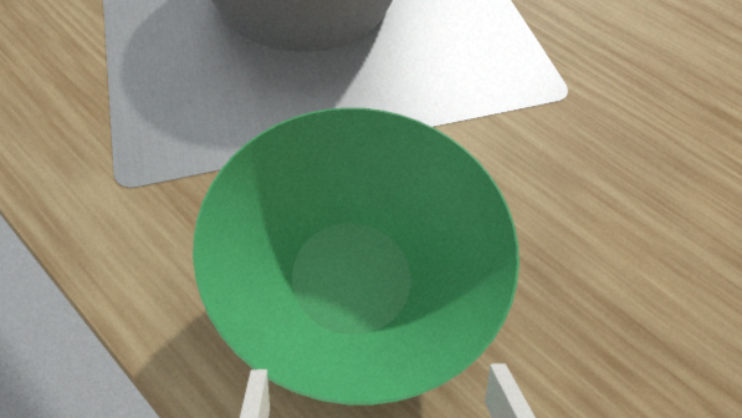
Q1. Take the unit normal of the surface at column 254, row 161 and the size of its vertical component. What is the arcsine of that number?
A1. 30 degrees

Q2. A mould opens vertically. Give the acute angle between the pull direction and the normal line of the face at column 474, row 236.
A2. 55 degrees

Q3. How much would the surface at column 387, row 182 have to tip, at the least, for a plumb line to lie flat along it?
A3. 37 degrees

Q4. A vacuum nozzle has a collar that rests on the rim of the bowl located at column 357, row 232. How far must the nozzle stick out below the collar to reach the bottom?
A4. 48 millimetres

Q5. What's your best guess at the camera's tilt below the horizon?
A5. 60 degrees

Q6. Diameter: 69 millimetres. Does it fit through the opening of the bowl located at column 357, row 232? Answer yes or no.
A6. Yes

